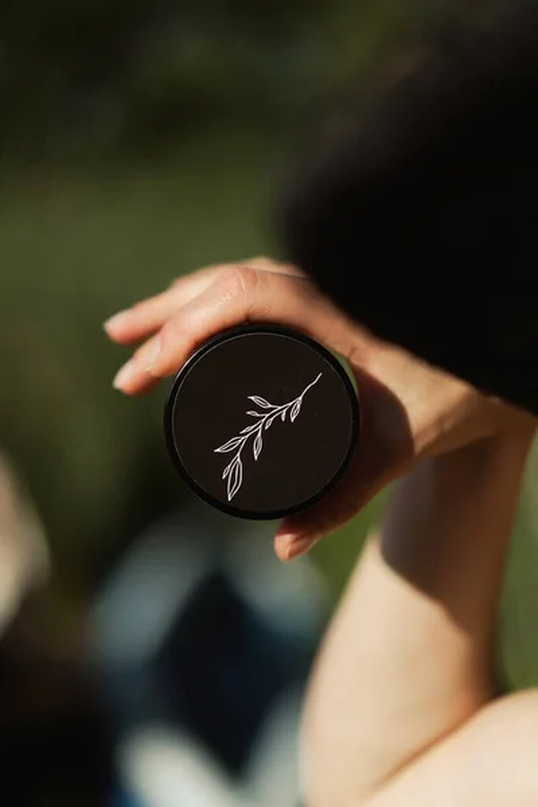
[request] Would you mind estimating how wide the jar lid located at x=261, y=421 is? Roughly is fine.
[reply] 7 cm.
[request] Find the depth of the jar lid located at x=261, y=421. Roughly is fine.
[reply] 58 cm.
